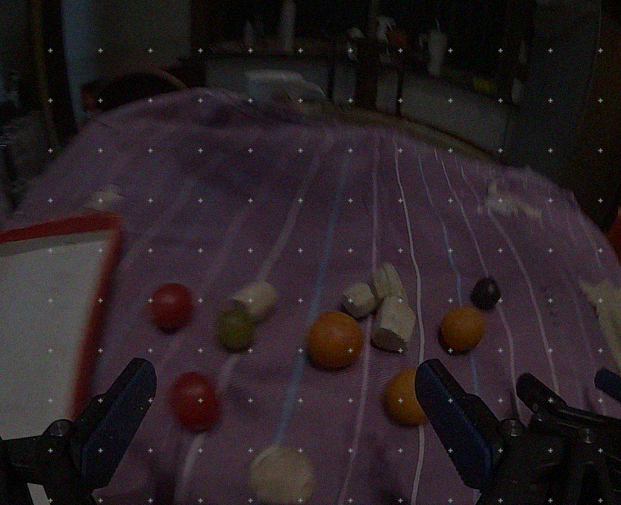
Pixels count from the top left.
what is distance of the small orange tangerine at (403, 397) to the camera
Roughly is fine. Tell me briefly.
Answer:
15 cm or so.
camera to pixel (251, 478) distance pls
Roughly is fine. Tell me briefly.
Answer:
It's roughly 11 cm from the lens.
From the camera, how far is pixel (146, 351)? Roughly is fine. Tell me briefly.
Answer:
Estimated at 18 cm.
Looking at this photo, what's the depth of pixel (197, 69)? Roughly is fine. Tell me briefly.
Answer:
About 133 cm.
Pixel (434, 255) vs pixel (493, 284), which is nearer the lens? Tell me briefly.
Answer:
Pixel (493, 284) is closer.
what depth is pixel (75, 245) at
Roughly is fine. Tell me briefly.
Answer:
About 25 cm.
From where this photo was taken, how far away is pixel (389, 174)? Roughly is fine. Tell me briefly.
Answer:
The depth is 42 cm.
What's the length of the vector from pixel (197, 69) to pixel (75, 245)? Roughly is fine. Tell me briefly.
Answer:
~148 cm
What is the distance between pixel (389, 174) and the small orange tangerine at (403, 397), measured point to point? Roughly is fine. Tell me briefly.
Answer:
Somewhere around 33 cm.
